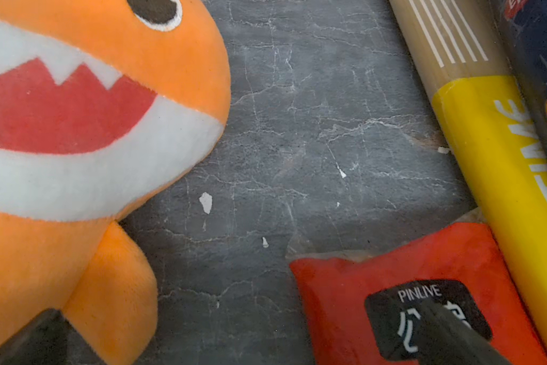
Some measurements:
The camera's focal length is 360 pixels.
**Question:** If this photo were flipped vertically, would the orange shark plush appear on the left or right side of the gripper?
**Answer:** left

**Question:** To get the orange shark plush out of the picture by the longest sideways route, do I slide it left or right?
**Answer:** right

